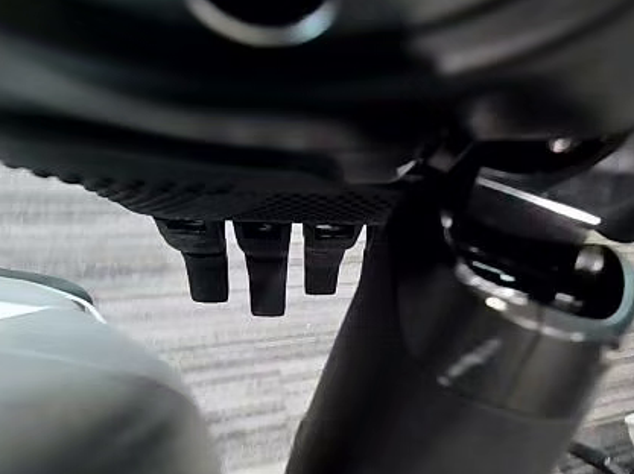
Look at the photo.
Prompt: From where the camera is, is the surface at (168, 96) the more distant one compared to the surface at (134, 464)? Answer yes or no.
Response: no

Prompt: From where the camera is, is the surface at (254, 400) the more distant one compared to the surface at (523, 456)? Answer yes or no.
Response: yes

Prompt: From where the camera is, is the surface at (90, 176) the more distant one compared to the surface at (198, 359)? Answer yes or no.
Response: no

Prompt: How far away does the surface at (507, 382) sit from the point where this was shot? Use centimetres. Number only.
Response: 6.6

Prompt: What's the spatial distance between the surface at (254, 400) and the surface at (507, 382)? Use centimetres. Number only.
Response: 56.7

